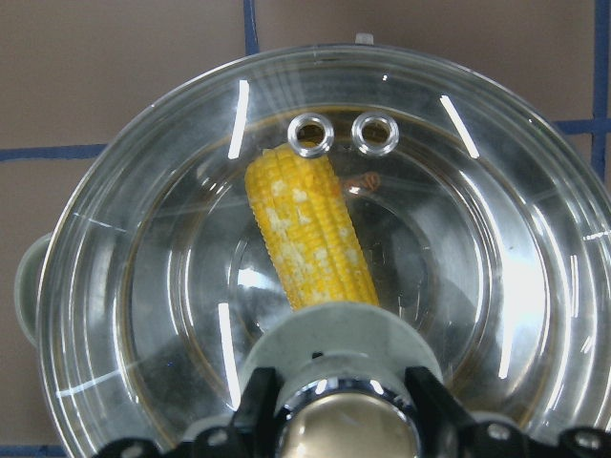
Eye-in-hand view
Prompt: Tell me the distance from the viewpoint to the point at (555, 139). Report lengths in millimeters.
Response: About 185 mm.

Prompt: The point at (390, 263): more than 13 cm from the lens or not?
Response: Yes.

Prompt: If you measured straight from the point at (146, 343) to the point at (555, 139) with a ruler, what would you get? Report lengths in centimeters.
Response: About 21.5 cm.

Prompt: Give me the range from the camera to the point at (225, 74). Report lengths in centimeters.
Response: About 19.1 cm.

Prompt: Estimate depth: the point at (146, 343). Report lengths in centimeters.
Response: About 23.0 cm.

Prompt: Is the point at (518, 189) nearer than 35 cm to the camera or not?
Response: Yes.

